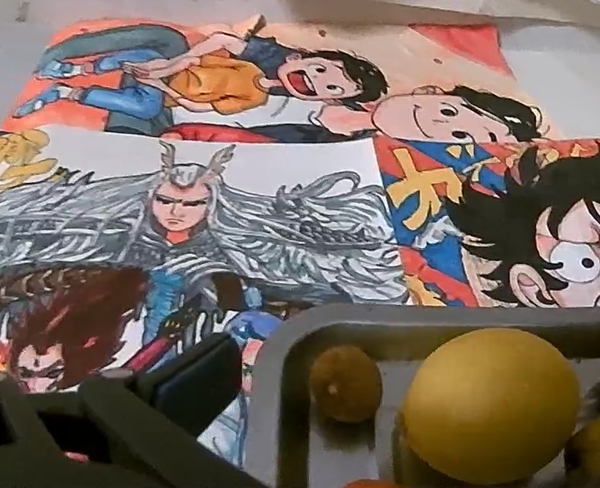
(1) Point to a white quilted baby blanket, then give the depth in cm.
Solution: no white quilted baby blanket visible
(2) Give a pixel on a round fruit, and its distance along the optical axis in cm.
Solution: (490,407), 17.2 cm
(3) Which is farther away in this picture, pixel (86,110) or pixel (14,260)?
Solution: pixel (86,110)
